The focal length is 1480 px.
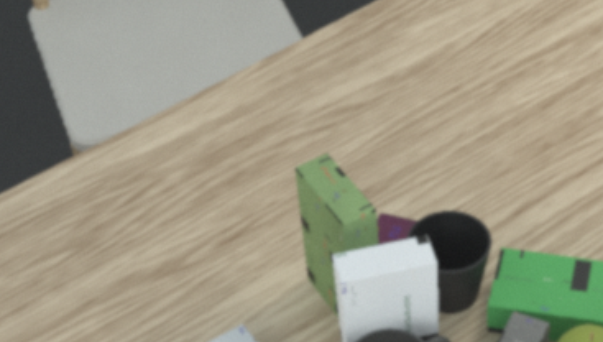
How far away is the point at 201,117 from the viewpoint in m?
1.769

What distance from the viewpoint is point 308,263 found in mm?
1547

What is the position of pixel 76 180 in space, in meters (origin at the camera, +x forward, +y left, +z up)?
(1.709, 0.258, -0.011)

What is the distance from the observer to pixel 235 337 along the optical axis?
1.475 metres

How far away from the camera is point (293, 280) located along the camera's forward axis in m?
1.572

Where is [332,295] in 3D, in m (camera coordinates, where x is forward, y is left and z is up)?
(1.513, -0.032, -0.127)

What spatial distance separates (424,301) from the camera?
1386 mm

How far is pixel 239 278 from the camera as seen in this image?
1580 millimetres

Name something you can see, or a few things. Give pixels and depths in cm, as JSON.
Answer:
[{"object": "box", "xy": [580, 296], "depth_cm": 146.7}]

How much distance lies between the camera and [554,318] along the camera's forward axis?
1457 millimetres

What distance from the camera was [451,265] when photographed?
5.101 feet
